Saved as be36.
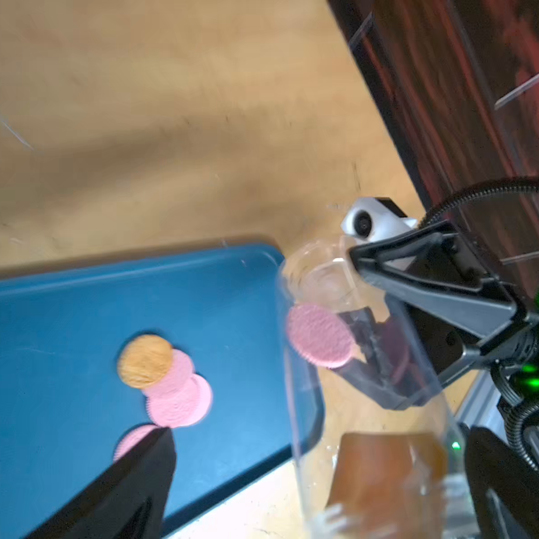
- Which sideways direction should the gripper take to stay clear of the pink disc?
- Right
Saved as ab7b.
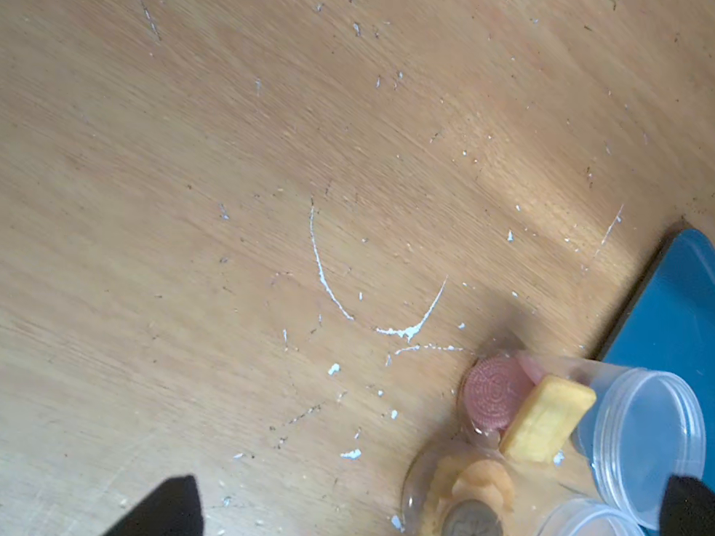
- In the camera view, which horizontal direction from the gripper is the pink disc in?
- Right
